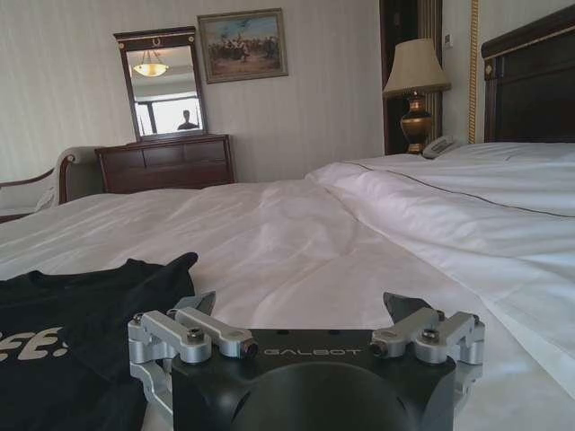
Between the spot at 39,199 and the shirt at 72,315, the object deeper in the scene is the spot at 39,199.
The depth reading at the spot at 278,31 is 3.4 m.
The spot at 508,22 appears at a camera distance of 1.7 m.
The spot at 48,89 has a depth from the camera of 3.3 m.
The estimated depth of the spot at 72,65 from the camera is 3.3 m.
